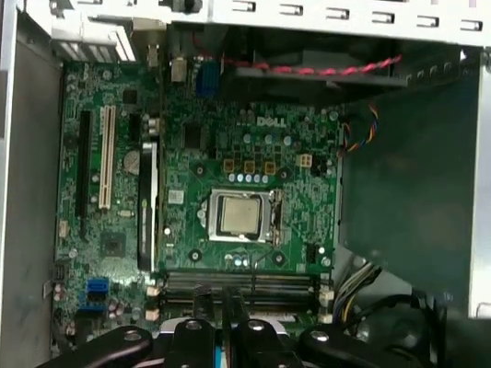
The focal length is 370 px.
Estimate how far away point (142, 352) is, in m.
0.097
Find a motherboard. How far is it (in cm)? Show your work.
Pixel: (189, 189)
Edges: (59, 200), (336, 206)
Apparent span = sqrt((336 - 59)**2 + (206 - 200)**2) = 277 px
Actual span ~ 24.4 cm
Distance from the camera = focal length * actual span / apparent span = 370 * 24.4 / 277 = 32.6 cm
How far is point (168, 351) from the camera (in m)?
0.093
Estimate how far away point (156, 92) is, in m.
0.315
